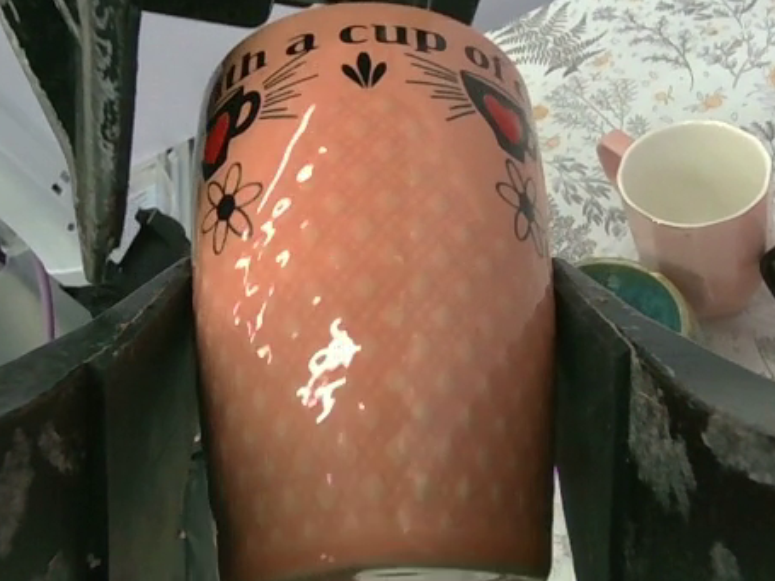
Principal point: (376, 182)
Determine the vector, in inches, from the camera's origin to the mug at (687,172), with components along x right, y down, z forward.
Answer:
[7.5, -0.2, 17.6]
